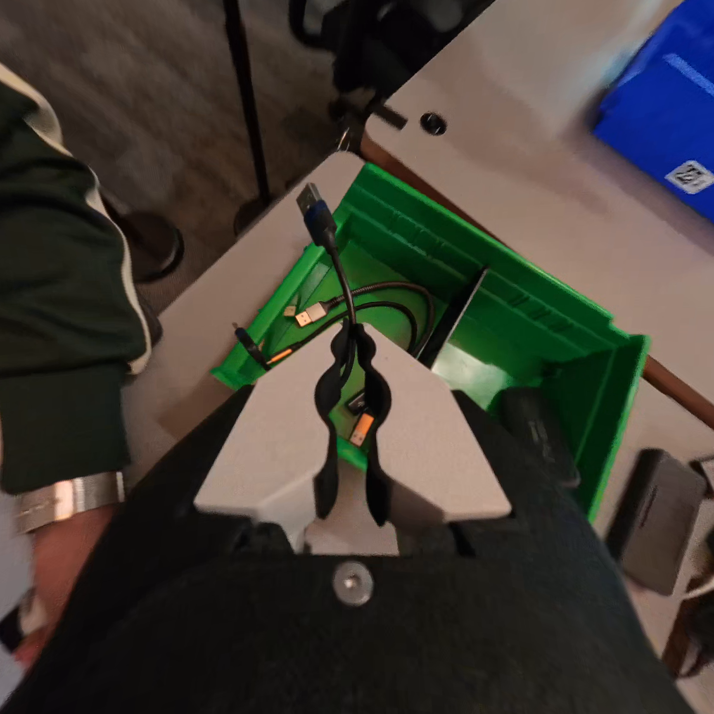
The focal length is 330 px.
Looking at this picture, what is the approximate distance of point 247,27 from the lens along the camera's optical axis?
1.32m

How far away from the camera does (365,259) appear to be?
0.36 metres

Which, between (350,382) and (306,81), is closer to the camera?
(350,382)

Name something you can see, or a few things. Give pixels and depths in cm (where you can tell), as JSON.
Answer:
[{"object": "green bin", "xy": [515, 300], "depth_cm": 31.2}, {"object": "thin black USB cable", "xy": [344, 287]}, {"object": "black divider", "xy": [456, 312], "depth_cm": 29.8}, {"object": "blue bin", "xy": [688, 128], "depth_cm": 38.5}]

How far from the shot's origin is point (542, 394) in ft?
1.08

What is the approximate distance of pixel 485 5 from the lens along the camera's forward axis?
0.56 m

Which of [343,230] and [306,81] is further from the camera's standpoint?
[306,81]

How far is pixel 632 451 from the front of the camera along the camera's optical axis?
1.197ft

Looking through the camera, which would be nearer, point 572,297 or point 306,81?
point 572,297

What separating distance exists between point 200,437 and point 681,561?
0.46 m

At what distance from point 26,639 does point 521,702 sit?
0.28 metres

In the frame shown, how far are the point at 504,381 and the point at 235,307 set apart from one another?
0.29m

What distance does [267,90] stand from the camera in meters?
1.26

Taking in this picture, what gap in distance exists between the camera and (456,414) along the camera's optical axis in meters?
0.09

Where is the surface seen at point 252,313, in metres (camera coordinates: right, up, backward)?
(-0.106, 0.044, -0.335)

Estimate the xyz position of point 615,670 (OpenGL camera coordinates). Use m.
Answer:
(0.033, -0.039, -0.043)

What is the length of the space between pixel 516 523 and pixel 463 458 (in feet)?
0.05

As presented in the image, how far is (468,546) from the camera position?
59mm
